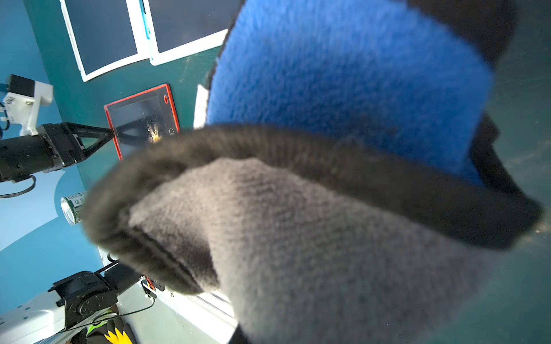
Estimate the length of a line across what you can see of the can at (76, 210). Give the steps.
Real span: about 6.7 cm
Edges: (72, 195), (80, 221)
Apparent span = sqrt((80 - 72)^2 + (221 - 195)^2) = 27 px
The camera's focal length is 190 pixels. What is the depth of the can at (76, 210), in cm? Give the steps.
Depth = focal length * real span / apparent span = 190 * 6.7 / 27 = 47.1 cm
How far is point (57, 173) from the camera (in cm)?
56.5
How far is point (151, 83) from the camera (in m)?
0.305
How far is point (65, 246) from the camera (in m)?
0.607
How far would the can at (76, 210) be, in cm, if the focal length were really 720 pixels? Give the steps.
Depth = focal length * real span / apparent span = 720 * 6.7 / 27 = 178.7 cm
